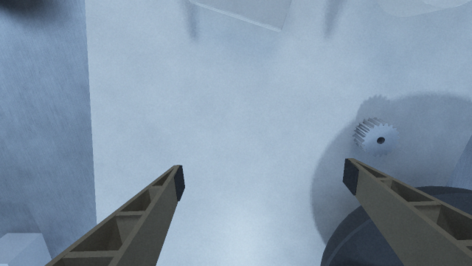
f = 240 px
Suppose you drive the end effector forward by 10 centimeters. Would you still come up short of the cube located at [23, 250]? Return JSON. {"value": false}
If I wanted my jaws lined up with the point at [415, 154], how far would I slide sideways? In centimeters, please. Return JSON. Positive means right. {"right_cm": 14.9}
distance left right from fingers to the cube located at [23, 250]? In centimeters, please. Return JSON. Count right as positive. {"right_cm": -23.9}
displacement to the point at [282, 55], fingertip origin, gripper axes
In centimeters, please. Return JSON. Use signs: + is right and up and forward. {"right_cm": 2.1, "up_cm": 6.7, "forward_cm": 7.8}
